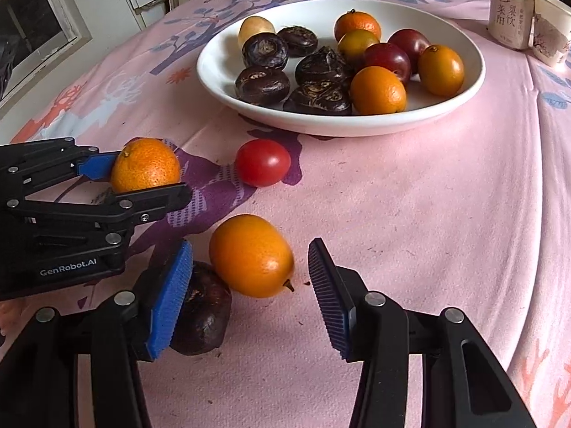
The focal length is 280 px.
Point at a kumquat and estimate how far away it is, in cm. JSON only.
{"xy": [251, 256], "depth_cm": 10.8}
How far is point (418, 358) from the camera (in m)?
0.09
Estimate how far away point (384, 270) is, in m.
0.12
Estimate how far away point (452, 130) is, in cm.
16.1
